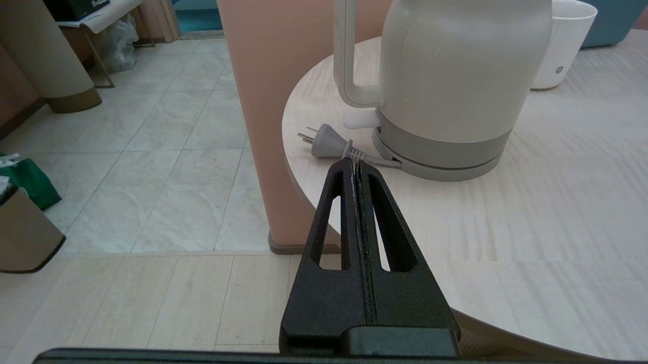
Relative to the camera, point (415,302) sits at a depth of 76 millimeters.
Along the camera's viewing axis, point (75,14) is 1762 millimeters out.
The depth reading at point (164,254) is 1167 millimeters.
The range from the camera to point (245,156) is 1536 millimeters.
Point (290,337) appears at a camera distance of 68 millimeters.
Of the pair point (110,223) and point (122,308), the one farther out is point (110,223).
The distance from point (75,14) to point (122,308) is 1648 millimeters.
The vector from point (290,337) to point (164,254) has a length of 1250 millimeters.
